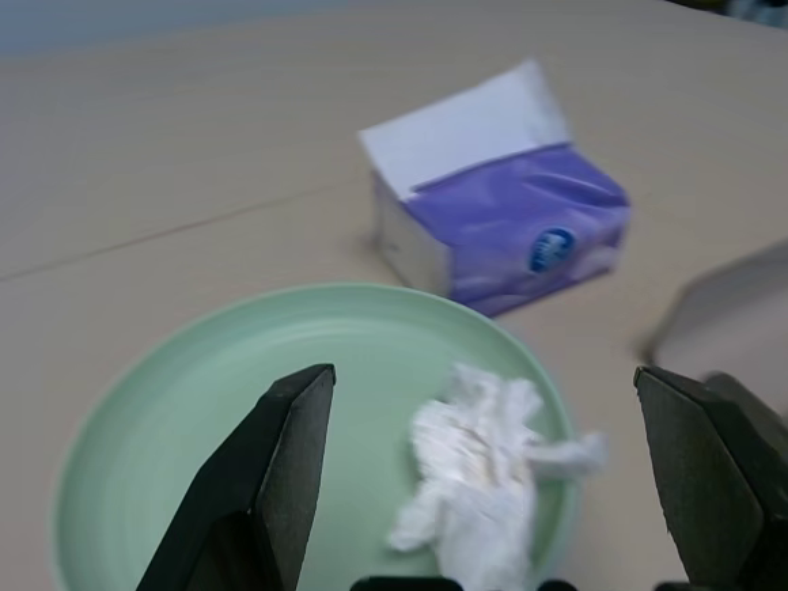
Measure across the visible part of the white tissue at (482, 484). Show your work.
Physical size ≈ 6.5 cm
Edges: (437, 561), (536, 394)
Size in pixels = sqrt((536 - 437)^2 + (561 - 394)^2) = 194 px
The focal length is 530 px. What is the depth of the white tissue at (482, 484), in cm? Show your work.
Distance = focal length * physical size / size in pixels = 530 * 6.5 / 194 = 17.8 cm
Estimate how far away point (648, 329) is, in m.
0.286
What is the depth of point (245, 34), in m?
0.783
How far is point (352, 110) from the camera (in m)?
0.537
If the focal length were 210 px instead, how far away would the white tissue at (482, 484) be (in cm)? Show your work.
Distance = focal length * physical size / size in pixels = 210 * 6.5 / 194 = 7.0 cm
